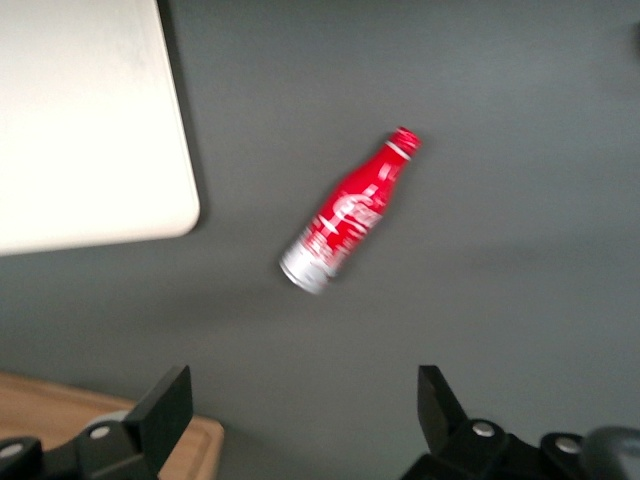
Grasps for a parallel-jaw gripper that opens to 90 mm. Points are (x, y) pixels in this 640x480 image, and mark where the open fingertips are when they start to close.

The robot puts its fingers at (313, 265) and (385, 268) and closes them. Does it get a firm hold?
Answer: No

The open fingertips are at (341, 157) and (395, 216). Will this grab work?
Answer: Yes

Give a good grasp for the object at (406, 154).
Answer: [[323, 186], [378, 226]]

